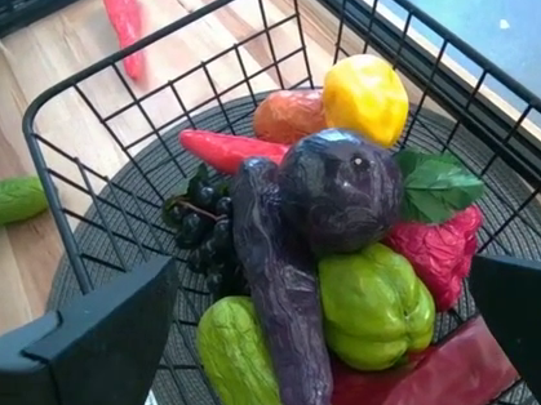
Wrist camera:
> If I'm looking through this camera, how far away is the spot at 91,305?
0.077 m
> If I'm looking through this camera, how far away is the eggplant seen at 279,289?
0.210 m
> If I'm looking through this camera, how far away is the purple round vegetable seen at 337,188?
0.204 m
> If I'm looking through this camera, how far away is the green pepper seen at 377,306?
0.199 m
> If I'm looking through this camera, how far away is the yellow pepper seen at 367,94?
0.249 m
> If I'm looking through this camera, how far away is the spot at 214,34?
0.434 m
